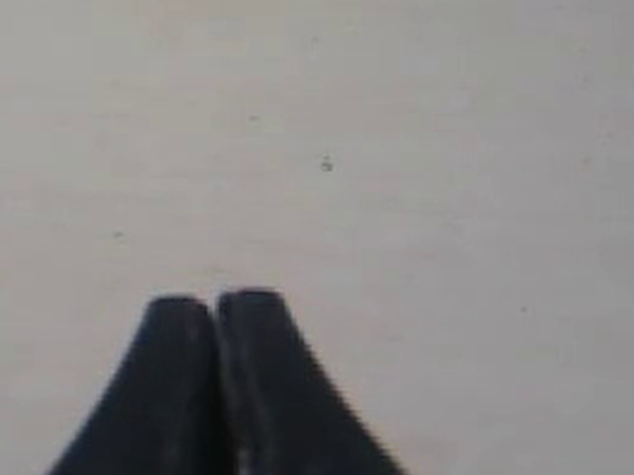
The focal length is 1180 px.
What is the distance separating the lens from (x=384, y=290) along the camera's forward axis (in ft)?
1.234

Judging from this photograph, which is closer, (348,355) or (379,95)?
(348,355)

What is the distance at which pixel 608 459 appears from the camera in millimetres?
337

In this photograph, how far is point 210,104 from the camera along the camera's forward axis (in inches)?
17.41

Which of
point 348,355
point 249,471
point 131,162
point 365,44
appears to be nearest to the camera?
point 249,471

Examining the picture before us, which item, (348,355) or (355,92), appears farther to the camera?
(355,92)

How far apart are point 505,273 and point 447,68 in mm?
112

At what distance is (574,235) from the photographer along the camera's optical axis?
40.1 centimetres

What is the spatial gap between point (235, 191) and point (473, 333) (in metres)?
0.094

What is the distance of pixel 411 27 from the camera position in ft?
1.603

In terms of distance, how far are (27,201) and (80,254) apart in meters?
0.033

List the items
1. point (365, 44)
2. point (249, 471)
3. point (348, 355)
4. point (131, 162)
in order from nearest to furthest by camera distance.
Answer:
point (249, 471) < point (348, 355) < point (131, 162) < point (365, 44)

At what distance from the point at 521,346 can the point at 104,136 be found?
0.536 ft

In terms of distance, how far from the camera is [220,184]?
40.8 centimetres

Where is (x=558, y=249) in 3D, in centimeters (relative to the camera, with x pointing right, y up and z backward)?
(7.7, -0.3, -39.5)

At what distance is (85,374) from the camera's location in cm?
34.4

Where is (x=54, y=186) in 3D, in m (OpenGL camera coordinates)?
(-0.090, 0.017, -0.402)

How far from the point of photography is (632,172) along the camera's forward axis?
1.401ft

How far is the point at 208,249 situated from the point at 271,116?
0.247 ft

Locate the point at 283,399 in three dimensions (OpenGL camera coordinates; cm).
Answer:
(-0.3, -1.2, -9.6)

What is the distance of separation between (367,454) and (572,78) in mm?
399

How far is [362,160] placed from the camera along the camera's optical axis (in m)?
0.423
